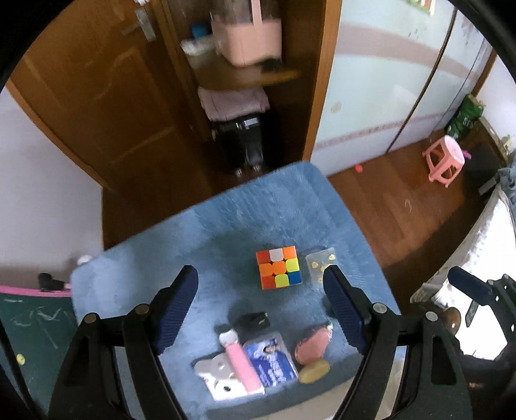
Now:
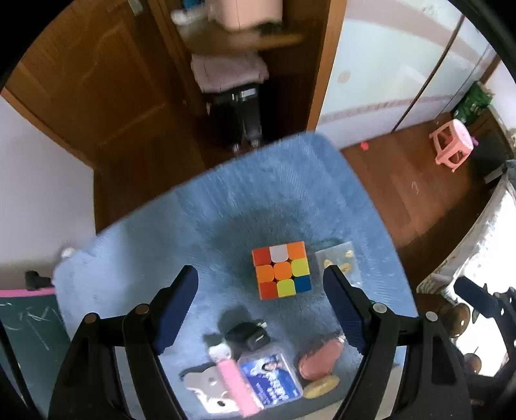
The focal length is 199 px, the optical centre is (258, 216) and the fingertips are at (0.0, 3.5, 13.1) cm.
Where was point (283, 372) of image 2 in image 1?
[281, 354]
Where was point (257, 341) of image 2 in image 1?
[259, 324]
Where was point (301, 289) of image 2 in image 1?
[293, 281]
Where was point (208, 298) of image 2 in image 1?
[220, 294]
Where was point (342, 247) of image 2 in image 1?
[326, 252]
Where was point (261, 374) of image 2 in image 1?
[262, 356]
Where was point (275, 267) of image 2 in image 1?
[273, 265]
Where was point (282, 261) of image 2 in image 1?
[279, 260]
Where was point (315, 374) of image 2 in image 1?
[308, 359]
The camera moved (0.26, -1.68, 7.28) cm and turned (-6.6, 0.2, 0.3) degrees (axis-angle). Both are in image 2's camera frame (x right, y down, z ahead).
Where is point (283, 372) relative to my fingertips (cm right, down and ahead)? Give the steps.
Same point in image 1: (281, 354)
Lens distortion: too large to triangulate
Depth by eye ≈ 18.1 cm
Right of the camera ≈ 2.9 cm
Down from the camera ≈ 18.4 cm
From the fingertips = (right, down, depth) − fingertips = (2.9, 18.4, 18.1) − (0.0, 3.5, 13.1) = (2.9, 14.9, 5.0) cm
Between the fingers? no
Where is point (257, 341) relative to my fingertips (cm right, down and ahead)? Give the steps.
Same point in image 1: (259, 324)
Lens distortion: too large to triangulate
Depth by eye ≈ 17.8 cm
Right of the camera ≈ -0.2 cm
Down from the camera ≈ 13.1 cm
From the fingertips = (right, down, depth) − fingertips = (-0.2, 13.1, 17.8) − (0.0, 3.5, 13.1) = (-0.2, 9.6, 4.7) cm
Between the fingers? no
